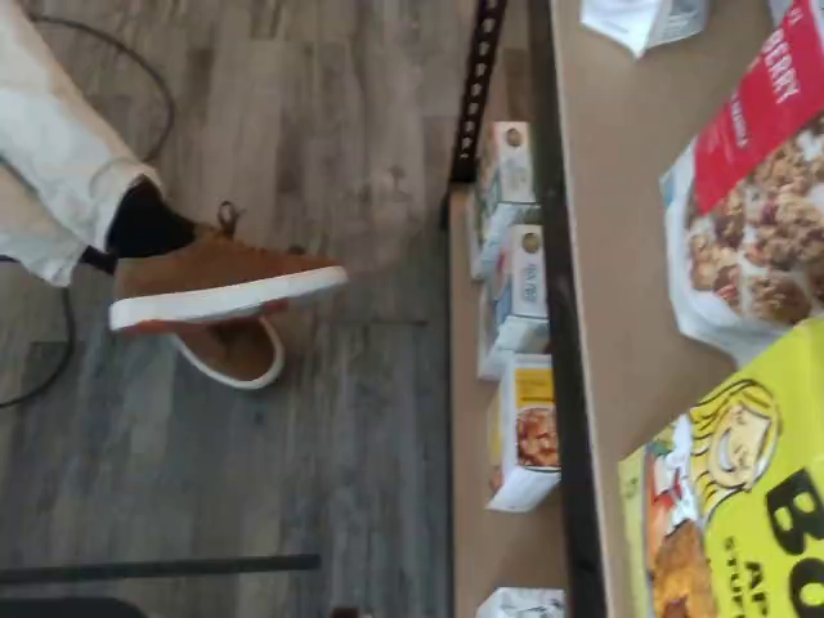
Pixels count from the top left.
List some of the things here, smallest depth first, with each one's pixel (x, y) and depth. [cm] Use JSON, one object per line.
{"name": "yellow food box", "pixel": [724, 507], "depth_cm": 25.4}
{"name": "red and white granola bag", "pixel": [744, 200], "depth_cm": 33.6}
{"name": "white food box", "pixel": [523, 447], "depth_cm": 83.1}
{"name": "white food box", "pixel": [513, 309], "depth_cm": 89.7}
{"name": "white food box", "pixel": [504, 196], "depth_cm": 95.4}
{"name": "brown shoe", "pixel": [216, 277], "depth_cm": 101.0}
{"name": "brown shoe", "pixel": [236, 354], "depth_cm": 108.9}

